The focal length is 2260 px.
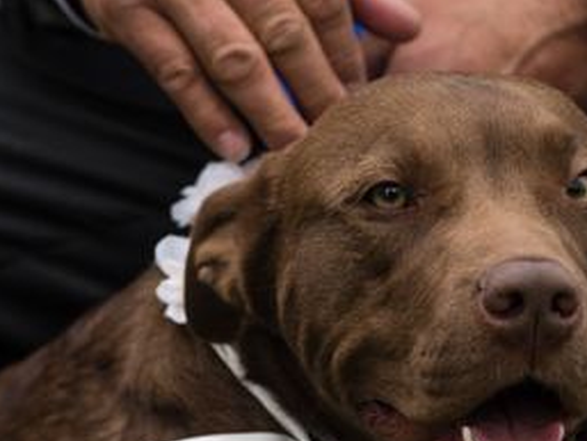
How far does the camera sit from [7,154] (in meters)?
2.79

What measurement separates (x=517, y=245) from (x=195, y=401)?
18.7 inches

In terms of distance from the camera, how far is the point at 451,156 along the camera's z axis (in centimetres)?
215

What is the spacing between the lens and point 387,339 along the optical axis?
2.10 metres

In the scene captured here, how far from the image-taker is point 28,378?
8.34 ft

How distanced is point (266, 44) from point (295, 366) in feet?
1.14

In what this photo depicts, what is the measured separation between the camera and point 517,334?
198 cm

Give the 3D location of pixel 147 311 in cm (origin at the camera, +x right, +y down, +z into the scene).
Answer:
(-16, 10, 244)

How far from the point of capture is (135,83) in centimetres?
279

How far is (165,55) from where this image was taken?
247cm

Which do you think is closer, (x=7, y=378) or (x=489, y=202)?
(x=489, y=202)

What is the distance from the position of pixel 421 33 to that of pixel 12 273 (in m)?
0.64

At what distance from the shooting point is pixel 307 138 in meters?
2.25

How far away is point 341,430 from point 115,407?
0.25 meters

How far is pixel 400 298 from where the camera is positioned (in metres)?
2.11

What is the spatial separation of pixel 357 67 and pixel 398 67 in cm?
7

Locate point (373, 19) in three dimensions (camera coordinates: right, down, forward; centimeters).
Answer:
(9, -22, 248)

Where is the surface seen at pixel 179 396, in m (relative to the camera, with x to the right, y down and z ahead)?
(-0.12, 0.18, 2.36)

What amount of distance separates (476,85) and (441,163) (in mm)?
114
